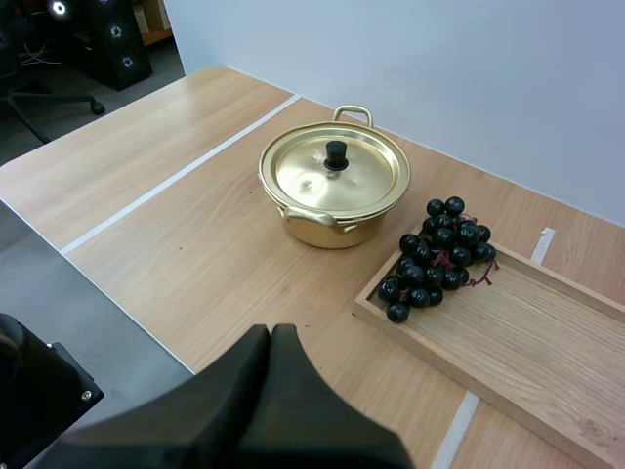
distance camera to the point at (33,285): 1.245m
Distance (the point at (33,285), the point at (571,227)): 1.482m
the point at (367,213) distance to camera: 0.379m
farther one between the point at (437,447) and the point at (571,227): the point at (571,227)
the point at (152,359) farther than the point at (356,328) by: 0.703m
